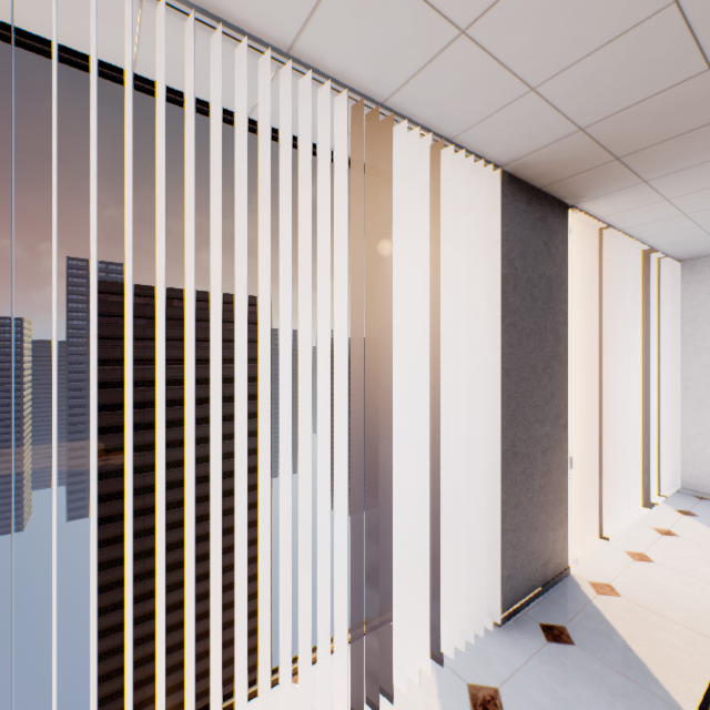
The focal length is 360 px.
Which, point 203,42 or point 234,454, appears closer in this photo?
point 203,42

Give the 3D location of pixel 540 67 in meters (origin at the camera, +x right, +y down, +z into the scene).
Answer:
(0.79, -1.22, 1.50)

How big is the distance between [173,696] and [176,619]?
11.1 meters

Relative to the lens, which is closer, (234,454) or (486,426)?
(486,426)

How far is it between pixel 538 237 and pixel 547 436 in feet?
4.89

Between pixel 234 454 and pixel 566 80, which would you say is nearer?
pixel 566 80

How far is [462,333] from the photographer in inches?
101

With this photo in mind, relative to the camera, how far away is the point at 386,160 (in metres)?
2.23

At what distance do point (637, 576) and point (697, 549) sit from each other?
0.94 m

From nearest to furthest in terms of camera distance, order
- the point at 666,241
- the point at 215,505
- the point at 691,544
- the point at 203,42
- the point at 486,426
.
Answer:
the point at 203,42
the point at 486,426
the point at 691,544
the point at 666,241
the point at 215,505

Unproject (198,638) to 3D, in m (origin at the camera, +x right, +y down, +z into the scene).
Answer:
(-24.02, 43.37, 54.31)

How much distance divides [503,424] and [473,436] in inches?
9.0

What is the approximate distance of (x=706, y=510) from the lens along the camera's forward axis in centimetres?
406

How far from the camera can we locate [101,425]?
47.4m

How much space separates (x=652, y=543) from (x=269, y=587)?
7117 centimetres

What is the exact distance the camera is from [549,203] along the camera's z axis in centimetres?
272

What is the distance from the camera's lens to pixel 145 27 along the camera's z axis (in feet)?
4.34

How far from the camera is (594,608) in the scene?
2.50m

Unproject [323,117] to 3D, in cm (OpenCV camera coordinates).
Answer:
(-16, -122, 182)

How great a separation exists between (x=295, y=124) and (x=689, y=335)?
5393mm

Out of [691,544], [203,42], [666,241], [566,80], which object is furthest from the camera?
[666,241]

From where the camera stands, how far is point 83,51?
56.2 inches

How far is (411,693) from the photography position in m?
1.87
